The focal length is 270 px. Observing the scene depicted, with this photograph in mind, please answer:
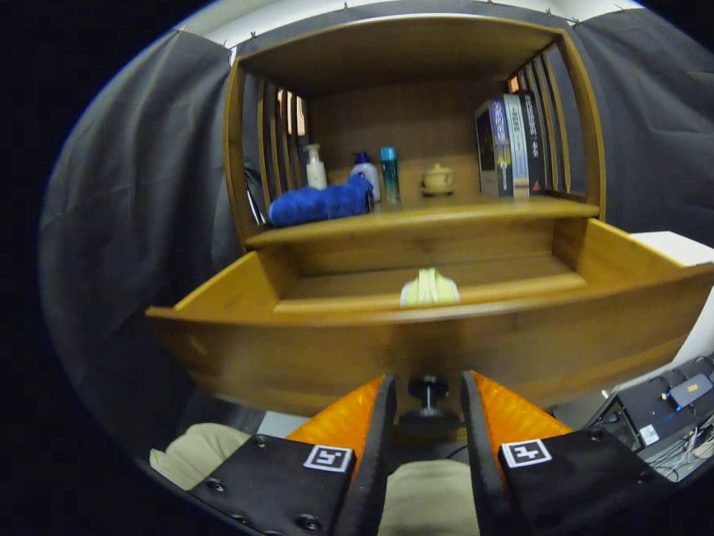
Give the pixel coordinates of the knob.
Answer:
(428, 392)

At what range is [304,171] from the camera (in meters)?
0.566

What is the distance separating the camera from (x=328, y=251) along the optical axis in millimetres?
469

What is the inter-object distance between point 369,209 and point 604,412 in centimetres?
60.5

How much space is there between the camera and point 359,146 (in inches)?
23.34

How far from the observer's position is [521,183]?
1.323 feet

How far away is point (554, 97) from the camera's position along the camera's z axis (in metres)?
0.263

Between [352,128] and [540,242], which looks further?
[352,128]

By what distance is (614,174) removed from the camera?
642 mm

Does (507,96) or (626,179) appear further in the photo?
(626,179)

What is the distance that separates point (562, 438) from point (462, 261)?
1.315 ft

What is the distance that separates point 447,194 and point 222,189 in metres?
0.912

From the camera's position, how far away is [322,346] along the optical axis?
155mm

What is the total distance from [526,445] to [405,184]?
2.071ft

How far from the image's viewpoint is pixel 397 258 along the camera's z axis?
449mm

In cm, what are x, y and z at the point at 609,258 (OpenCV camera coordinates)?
(29.7, -1.5, 21.7)

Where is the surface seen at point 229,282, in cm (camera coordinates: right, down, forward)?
(-16.3, 2.0, 31.3)

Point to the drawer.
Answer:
(428, 325)

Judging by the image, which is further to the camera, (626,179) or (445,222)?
(626,179)
